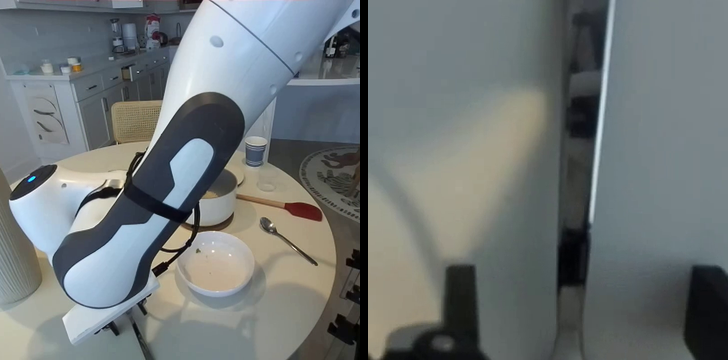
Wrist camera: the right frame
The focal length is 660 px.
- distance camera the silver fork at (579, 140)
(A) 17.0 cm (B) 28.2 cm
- (A) 17.0 cm
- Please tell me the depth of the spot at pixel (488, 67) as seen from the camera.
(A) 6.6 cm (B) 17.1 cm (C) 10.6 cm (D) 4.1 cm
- (B) 17.1 cm
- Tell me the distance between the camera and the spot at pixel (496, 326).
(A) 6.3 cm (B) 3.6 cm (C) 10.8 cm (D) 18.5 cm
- (D) 18.5 cm
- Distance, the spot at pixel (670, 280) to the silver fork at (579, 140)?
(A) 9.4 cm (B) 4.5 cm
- (B) 4.5 cm
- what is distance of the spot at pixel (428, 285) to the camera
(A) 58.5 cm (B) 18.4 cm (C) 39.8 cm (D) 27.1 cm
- (B) 18.4 cm
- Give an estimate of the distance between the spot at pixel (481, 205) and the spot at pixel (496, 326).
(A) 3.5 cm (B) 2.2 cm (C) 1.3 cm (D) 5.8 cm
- (A) 3.5 cm
